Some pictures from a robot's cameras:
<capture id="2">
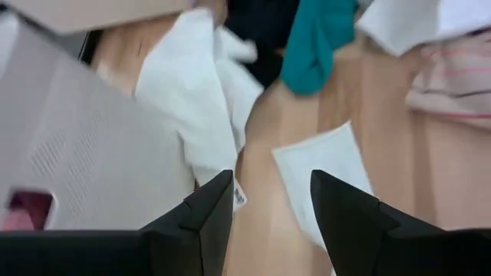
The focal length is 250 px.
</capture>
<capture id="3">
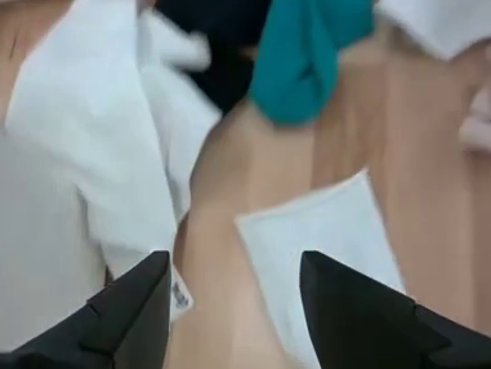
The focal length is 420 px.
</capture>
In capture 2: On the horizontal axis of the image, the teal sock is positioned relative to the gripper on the right.
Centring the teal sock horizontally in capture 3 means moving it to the left.
